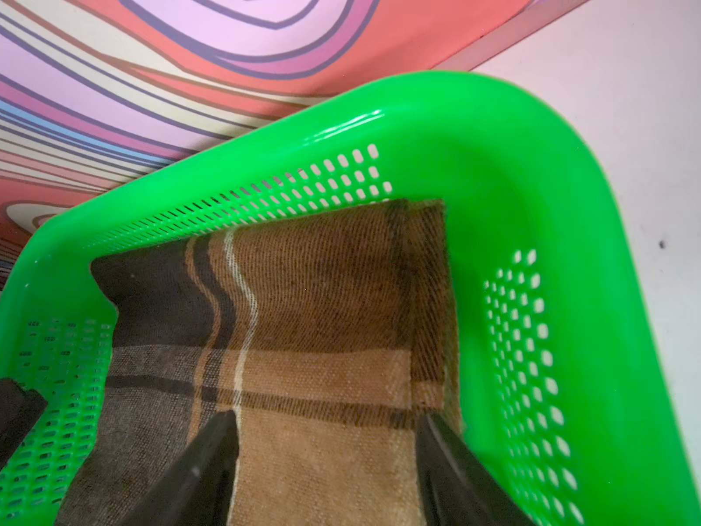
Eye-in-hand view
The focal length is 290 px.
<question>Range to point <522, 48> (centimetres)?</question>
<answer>20.7 cm</answer>
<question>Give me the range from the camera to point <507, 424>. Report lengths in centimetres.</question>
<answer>14.3 cm</answer>
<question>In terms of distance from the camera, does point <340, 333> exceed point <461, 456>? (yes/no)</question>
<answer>yes</answer>
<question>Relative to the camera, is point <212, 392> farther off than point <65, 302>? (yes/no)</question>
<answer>no</answer>
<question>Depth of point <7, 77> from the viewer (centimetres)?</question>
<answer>17.4 cm</answer>
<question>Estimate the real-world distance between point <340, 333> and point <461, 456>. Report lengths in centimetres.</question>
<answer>10.6 cm</answer>
